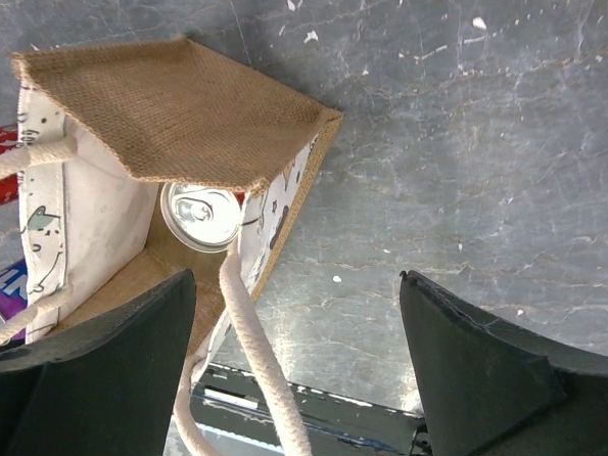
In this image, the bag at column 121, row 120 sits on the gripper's left.
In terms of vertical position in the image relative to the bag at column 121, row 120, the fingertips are further down.
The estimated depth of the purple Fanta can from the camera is 35 cm.
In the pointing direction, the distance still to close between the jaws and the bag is 9 cm.
